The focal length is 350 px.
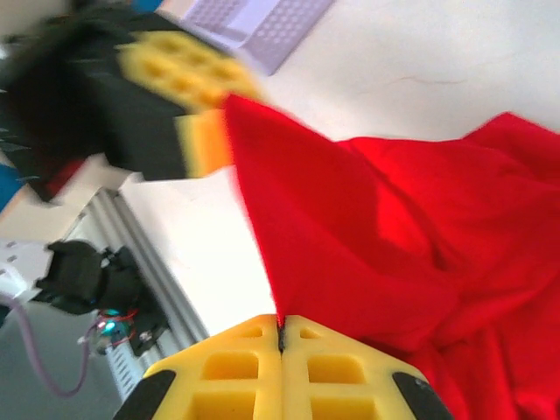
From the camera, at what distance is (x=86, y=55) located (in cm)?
12.8

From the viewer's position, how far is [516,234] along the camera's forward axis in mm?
264

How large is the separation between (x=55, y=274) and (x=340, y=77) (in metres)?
0.459

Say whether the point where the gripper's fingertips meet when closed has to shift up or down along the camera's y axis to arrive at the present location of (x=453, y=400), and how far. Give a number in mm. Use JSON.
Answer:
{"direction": "down", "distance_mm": 103}

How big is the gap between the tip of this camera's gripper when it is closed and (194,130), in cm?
8.1

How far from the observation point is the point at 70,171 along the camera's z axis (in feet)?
0.504

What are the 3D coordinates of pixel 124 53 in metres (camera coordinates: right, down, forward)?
(-0.059, -0.060, 0.131)

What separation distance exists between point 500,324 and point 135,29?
29.5cm

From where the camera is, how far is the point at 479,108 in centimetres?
36.3

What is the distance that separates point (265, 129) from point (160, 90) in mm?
42

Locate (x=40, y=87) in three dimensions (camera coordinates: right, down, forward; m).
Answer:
(-0.084, -0.044, 0.121)

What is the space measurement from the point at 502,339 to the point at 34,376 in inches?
28.04

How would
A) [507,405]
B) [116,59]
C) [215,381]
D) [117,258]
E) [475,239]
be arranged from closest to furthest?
[215,381], [116,59], [507,405], [475,239], [117,258]

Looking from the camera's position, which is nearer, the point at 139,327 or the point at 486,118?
the point at 486,118

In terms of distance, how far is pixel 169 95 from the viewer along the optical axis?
0.423 feet

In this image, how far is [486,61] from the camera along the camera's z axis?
38.0cm

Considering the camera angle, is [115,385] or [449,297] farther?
[115,385]

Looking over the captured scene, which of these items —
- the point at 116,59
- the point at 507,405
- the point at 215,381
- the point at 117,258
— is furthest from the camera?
the point at 117,258

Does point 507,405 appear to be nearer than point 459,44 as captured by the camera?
Yes

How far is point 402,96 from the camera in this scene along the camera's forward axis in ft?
1.383

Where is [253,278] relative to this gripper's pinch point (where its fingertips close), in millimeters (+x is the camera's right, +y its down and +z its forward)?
(-33, 52, 337)

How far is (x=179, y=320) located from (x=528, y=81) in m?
0.497

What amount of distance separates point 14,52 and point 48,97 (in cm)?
1.7

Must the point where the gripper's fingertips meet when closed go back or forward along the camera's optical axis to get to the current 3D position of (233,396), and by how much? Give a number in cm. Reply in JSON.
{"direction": "back", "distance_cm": 3.6}

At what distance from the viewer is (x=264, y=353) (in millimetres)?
70

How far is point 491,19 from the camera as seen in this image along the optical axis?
15.65 inches

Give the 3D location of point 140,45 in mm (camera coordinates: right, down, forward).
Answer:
(-55, -65, 135)
